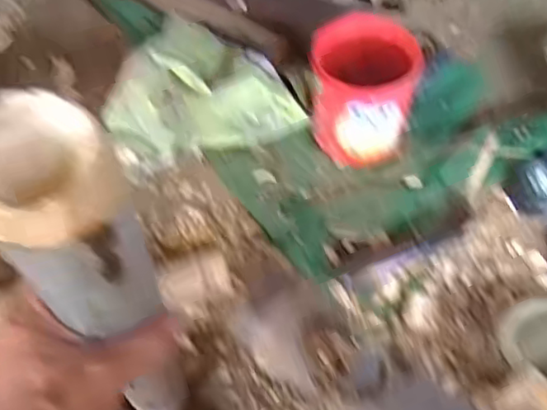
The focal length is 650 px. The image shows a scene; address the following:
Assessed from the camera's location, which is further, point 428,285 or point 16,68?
point 16,68

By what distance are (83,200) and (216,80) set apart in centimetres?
70.7

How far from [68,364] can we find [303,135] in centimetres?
65.4

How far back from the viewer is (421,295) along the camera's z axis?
0.818 meters

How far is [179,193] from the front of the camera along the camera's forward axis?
0.918 m

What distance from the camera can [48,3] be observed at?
1.117 meters

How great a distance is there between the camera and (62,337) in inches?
13.64

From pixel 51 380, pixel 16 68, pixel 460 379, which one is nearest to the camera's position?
pixel 51 380

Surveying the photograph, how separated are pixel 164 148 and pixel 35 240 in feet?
2.324

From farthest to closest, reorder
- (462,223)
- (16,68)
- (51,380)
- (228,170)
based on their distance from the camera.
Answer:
(16,68) → (228,170) → (462,223) → (51,380)

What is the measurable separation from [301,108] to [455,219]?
0.849ft

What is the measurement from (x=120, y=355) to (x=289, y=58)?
0.684 meters

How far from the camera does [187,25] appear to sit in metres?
0.995

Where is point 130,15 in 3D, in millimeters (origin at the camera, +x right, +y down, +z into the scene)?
(-223, -299, 1043)

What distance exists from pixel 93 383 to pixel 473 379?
54.9cm

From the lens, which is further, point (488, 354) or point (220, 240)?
point (220, 240)

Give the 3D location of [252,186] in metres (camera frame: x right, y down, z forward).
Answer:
(-0.028, -0.027, 0.916)

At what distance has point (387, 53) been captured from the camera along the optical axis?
0.830 m

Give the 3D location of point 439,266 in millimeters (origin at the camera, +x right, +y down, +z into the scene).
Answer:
(219, 81, 837)

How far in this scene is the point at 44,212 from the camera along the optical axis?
0.745 feet

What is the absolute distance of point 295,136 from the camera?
956 mm

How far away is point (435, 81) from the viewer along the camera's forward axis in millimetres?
986

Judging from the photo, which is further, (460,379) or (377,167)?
(377,167)
